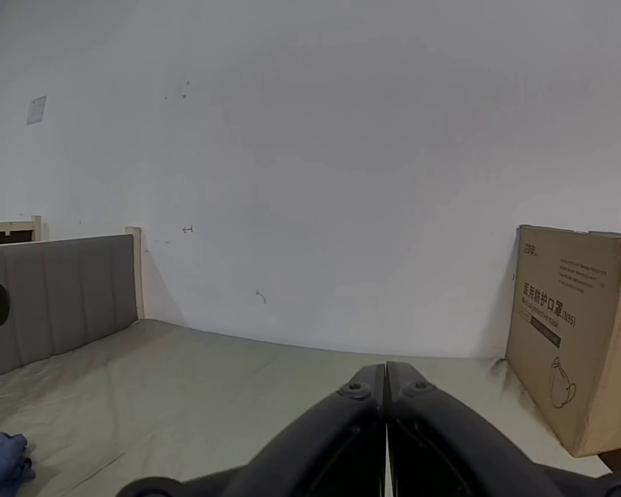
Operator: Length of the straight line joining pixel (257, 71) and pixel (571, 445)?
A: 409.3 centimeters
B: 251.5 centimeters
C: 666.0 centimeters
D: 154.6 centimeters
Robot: D
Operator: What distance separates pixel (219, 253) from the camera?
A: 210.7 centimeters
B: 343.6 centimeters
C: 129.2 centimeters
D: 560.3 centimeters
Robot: C
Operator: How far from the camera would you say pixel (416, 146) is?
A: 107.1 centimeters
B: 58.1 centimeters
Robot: A
